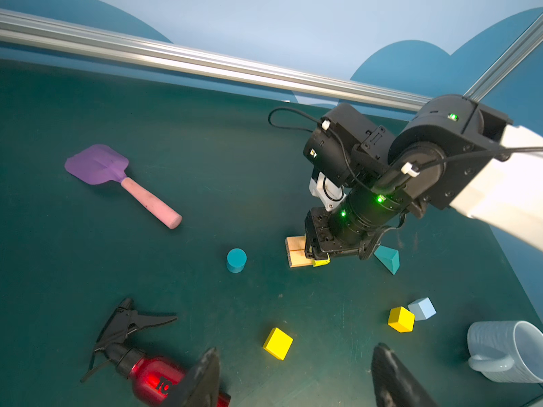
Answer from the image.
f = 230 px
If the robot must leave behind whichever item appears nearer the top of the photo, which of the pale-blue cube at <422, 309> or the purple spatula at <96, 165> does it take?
the pale-blue cube
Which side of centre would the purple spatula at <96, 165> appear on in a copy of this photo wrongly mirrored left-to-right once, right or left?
right
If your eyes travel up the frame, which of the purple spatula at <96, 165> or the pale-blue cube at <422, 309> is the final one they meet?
the purple spatula
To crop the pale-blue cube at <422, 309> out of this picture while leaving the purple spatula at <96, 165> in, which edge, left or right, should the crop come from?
right
